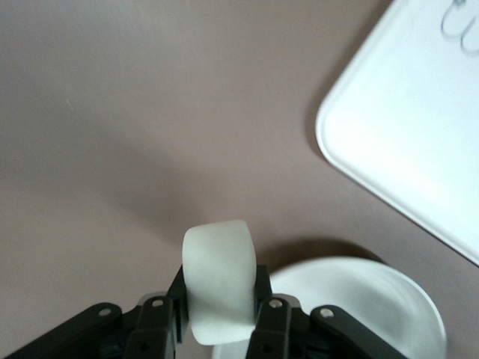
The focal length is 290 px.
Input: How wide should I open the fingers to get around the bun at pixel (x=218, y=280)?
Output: Just about 32 mm.
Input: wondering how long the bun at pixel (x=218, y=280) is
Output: My estimate is 57 mm.
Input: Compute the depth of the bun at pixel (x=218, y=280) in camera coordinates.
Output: The bun at pixel (x=218, y=280) sits about 133 mm away.
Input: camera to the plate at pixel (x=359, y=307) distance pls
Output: I'd estimate 249 mm.
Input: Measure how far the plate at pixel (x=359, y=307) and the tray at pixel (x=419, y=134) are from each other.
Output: 151 mm
